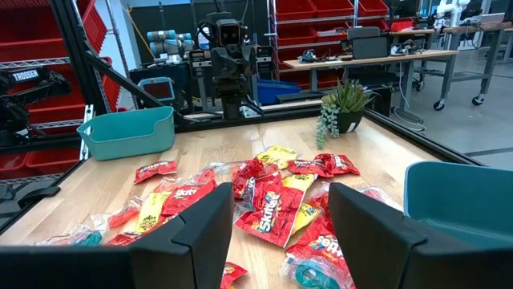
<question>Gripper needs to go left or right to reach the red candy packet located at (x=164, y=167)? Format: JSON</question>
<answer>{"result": "left"}</answer>
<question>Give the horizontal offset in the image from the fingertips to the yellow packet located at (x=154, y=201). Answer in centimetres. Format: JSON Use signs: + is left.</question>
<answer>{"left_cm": 16.7}</answer>
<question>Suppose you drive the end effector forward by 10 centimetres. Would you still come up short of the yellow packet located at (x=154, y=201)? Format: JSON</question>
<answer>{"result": true}</answer>
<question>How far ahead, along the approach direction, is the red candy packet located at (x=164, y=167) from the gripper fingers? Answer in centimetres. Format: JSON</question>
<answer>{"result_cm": 36.9}</answer>
